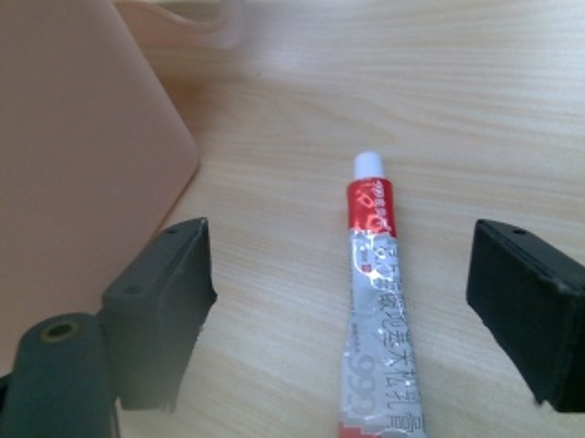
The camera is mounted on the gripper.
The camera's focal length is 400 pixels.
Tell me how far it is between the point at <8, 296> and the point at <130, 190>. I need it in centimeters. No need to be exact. 7
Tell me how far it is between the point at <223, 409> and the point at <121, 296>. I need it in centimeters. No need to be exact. 11
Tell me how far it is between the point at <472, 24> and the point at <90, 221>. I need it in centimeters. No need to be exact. 24
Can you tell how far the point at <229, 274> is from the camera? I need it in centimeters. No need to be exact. 19
